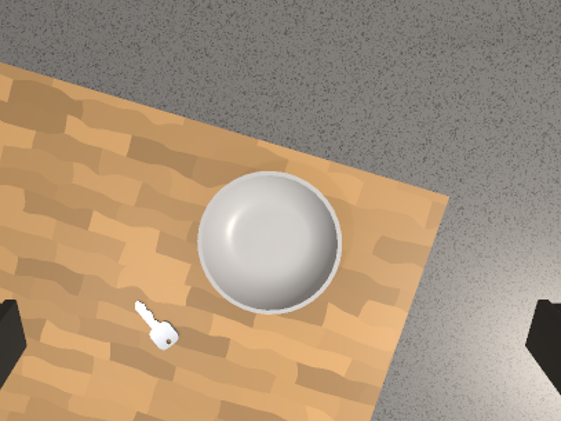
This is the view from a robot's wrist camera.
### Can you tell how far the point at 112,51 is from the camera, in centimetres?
Approximately 37.8 centimetres

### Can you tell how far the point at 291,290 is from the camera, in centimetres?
Approximately 37.4 centimetres

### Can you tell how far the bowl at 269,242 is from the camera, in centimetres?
Approximately 37.8 centimetres

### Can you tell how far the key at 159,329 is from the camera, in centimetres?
Approximately 39.1 centimetres

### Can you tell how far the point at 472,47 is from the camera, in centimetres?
Approximately 36.3 centimetres

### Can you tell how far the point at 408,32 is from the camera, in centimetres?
Approximately 36.4 centimetres

